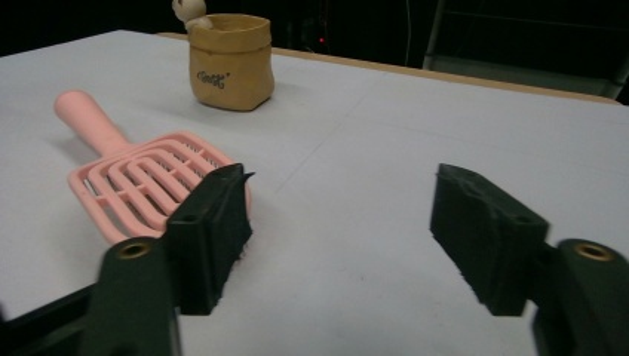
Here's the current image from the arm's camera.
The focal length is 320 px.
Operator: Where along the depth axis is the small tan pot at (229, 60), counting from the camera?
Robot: 28.5 cm.
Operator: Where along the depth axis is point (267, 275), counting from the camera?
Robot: 16.2 cm.
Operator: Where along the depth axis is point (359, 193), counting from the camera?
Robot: 21.4 cm.
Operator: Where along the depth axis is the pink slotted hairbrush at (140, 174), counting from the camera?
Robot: 17.2 cm.
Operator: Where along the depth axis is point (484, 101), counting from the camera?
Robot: 33.7 cm.
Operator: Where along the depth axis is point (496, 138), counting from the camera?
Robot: 27.2 cm.
